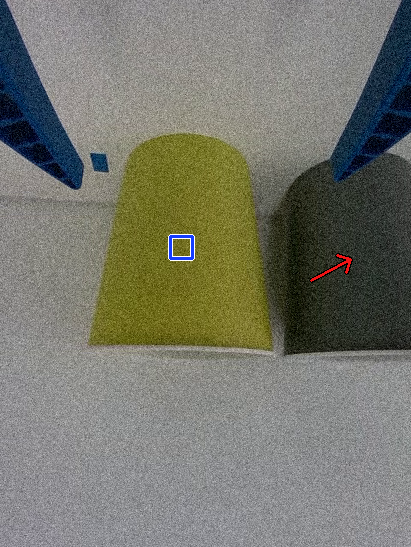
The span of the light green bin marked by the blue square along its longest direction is 0.28 meters.
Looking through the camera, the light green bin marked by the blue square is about 0.31 meters away.
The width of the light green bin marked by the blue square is 0.16 meters.
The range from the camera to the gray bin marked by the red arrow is 0.35 meters.
